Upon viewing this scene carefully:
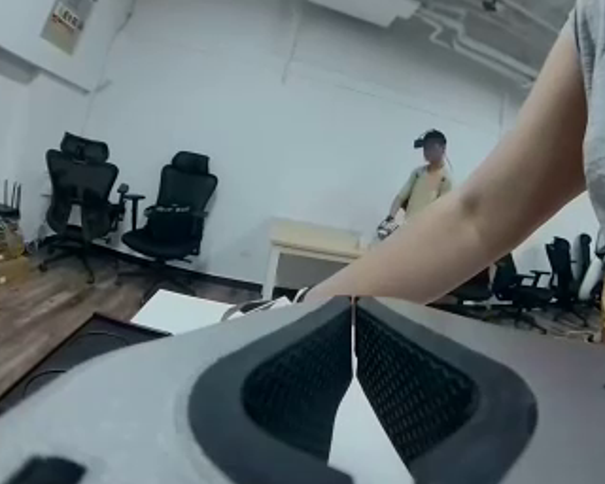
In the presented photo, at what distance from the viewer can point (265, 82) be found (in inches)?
93.92

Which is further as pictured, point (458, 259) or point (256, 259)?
point (256, 259)

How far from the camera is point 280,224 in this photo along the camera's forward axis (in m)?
2.34

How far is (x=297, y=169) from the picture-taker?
2602 millimetres

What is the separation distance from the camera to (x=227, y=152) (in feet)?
8.23

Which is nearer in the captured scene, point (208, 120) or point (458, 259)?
point (458, 259)

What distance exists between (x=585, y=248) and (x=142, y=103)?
5908 millimetres

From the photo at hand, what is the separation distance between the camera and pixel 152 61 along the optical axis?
222.2 centimetres

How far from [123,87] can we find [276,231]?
2.02 meters

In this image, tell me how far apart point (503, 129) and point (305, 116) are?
8.004 ft

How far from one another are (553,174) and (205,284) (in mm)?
2761

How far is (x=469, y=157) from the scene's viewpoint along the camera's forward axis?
9.052ft

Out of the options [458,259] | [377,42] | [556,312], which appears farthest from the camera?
[556,312]

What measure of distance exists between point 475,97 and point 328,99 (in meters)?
1.79

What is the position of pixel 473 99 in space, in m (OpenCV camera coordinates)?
(1.960, -1.563, 2.608)

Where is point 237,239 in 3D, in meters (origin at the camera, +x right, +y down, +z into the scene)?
(-0.601, -0.016, 2.701)

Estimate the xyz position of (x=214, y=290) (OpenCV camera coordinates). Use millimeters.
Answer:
(-780, 443, 2630)

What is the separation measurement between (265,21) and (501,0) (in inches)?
86.30

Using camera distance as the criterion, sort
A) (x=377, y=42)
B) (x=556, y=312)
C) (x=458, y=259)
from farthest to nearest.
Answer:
(x=556, y=312)
(x=377, y=42)
(x=458, y=259)

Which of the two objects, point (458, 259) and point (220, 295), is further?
point (220, 295)

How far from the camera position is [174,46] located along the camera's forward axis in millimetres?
2209

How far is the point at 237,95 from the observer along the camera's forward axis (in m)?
2.39

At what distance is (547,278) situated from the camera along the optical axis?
314.2 cm
